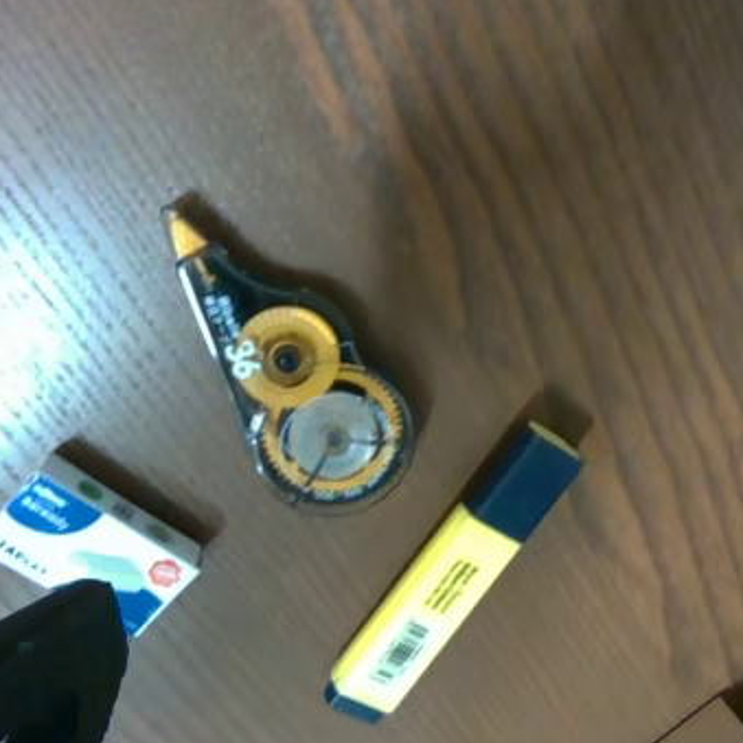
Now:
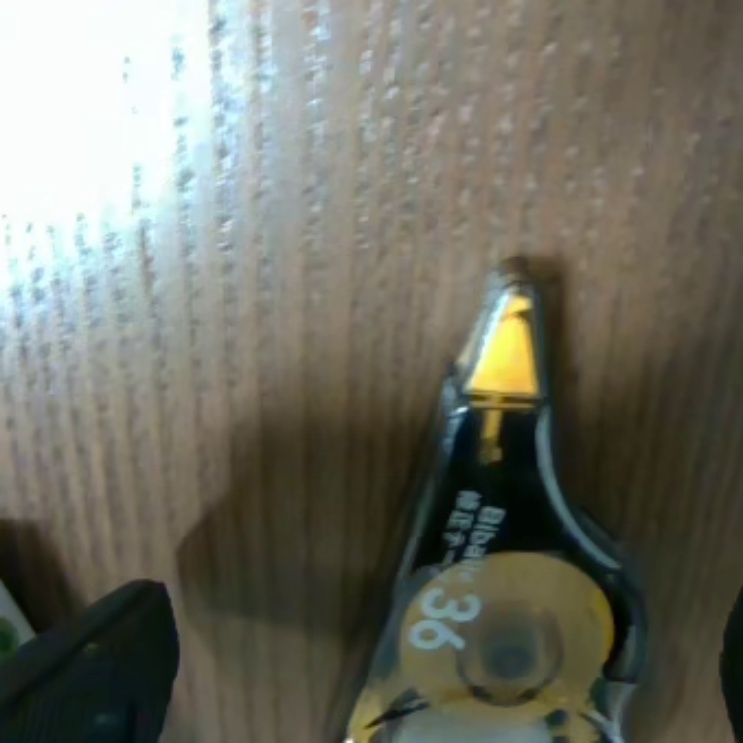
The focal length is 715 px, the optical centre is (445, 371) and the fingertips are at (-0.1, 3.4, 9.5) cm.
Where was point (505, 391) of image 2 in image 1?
[193, 250]
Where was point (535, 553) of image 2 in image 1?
[257, 307]
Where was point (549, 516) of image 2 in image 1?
[249, 288]
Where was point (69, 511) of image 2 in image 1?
[86, 423]
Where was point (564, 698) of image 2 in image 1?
[329, 368]
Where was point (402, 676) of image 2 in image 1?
[247, 395]
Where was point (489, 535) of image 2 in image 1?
[230, 310]
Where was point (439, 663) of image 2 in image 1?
[258, 380]
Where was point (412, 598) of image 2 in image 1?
[223, 356]
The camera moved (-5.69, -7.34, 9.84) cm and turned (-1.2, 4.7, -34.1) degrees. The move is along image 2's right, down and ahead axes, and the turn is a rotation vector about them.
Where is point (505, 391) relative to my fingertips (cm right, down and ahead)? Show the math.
In image 1: (193, 250)
Lens distortion: small
Without the rotation = (193, 250) rotated by (1.2, -4.7, 34.1) degrees = (248, 90)
Shift in y = 90 - 391 = -301 px
Pixels from centre = 90 - 371 = -281 px
Depth = (focal length * move down - pixels from centre * move ahead) / shift = (715 * (-7.34) - (-281) * 9.84) / (-301) = (-5248.1 - (-2765.04)) / (-301) = -2483.06 / (-301) = 8.2 cm
Right of the camera = (x - centre x) * depth / focal length = (505 - 445) * 8.2 / 715 = 0.7 cm
Down from the camera = (y - centre y) * depth / focal length = (391 - 371) * 8.2 / 715 = 0.2 cm
Offset = (right, down, depth) - fingertips = (0.7, 0.2, 8.2) - (-0.1, 3.4, 9.5) = (0.8, -3.2, -1.3) cm
Would the fingertips close on that exact spot? no
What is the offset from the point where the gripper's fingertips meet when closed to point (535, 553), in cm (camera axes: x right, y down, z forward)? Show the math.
In image 1: (257, 307)
Lens distortion: small
Without the rotation = (257, 307) rotated by (1.2, -4.7, 34.1) degrees = (271, 177)
Shift in y = 177 - 553 = -376 px
Pixels from centre = 177 - 371 = -194 px
Depth = (focal length * move down - pixels from centre * move ahead) / shift = (715 * (-7.34) - (-194) * 9.84) / (-376) = (-5248.1 - (-1908.96)) / (-376) = -3339.14 / (-376) = 8.9 cm
Right of the camera = (x - centre x) * depth / focal length = (535 - 445) * 8.9 / 715 = 1.1 cm
Down from the camera = (y - centre y) * depth / focal length = (553 - 371) * 8.9 / 715 = 2.3 cm
Offset = (right, down, depth) - fingertips = (1.1, 2.3, 8.9) - (-0.1, 3.4, 9.5) = (1.2, -1.1, -0.6) cm
Would the fingertips close on that exact spot? maybe
